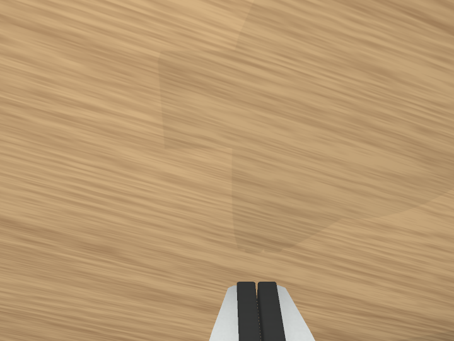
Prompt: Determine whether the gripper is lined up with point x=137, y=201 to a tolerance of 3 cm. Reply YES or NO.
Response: NO

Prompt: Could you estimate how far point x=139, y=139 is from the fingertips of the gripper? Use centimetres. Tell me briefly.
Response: approx 6.0 cm

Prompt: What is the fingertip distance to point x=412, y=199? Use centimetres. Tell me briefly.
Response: About 6.0 cm straight-line.

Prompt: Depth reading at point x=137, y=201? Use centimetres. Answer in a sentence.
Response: I'd say 11.8 cm.

